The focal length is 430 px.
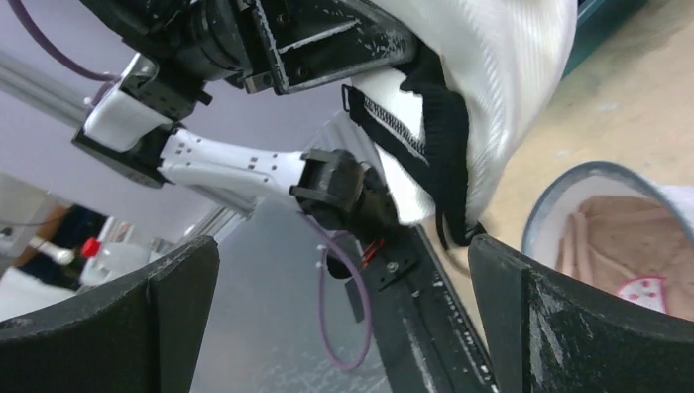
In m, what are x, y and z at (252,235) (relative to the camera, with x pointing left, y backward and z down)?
(0.186, -0.845, 0.077)

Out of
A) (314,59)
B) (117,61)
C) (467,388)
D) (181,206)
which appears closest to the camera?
(314,59)

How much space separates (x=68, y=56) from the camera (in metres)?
0.639

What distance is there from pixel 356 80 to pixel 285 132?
2.009ft

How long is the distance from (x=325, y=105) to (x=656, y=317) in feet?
2.514

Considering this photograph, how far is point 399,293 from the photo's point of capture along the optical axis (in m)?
0.534

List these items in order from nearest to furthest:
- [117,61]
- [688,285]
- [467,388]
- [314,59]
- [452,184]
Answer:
[452,184]
[314,59]
[688,285]
[467,388]
[117,61]

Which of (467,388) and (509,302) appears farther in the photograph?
(467,388)

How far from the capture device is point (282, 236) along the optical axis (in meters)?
0.771

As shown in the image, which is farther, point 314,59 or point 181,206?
point 181,206

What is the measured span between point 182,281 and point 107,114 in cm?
41.3

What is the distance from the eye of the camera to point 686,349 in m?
0.054

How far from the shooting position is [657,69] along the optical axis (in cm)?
44.0

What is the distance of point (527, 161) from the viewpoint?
1.637 feet

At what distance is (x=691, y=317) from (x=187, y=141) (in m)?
0.533

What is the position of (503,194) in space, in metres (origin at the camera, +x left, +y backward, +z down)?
(-0.183, -0.503, -0.003)

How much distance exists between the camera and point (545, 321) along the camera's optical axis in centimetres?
9.3

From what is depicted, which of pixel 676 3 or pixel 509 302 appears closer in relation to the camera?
pixel 509 302

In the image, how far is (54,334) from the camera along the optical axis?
6.7 centimetres

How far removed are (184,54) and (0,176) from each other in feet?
3.204

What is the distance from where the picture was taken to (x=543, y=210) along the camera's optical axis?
0.312 m

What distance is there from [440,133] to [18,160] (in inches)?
40.07

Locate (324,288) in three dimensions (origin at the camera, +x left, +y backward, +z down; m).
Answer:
(0.033, -0.631, 0.134)
